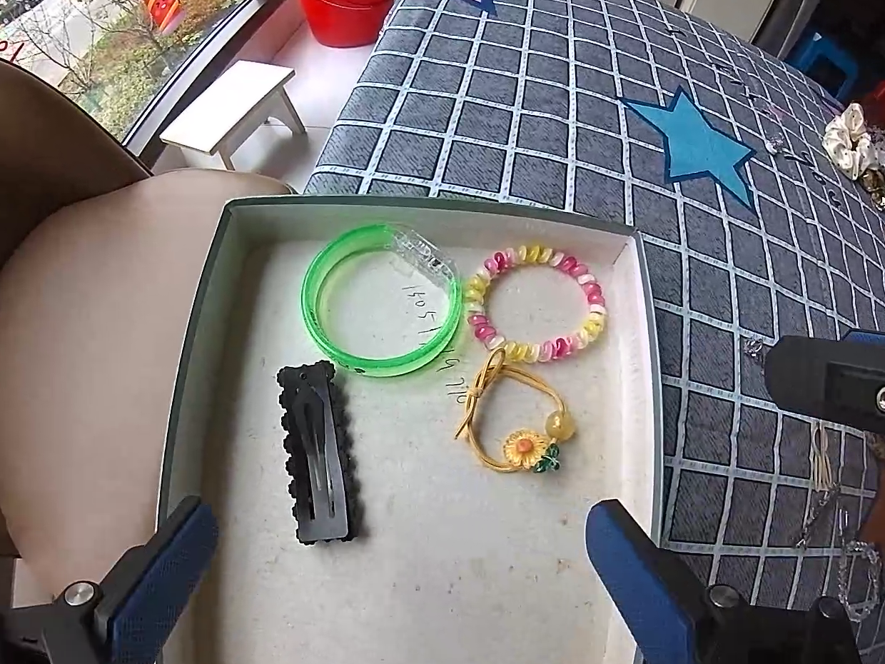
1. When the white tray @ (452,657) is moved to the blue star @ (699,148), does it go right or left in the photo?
Right.
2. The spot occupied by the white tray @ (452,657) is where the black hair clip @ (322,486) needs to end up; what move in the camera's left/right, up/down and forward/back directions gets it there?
Right: 5.8cm, down: 8.0cm, back: 1.5cm.
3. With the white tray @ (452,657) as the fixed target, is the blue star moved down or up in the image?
Down.
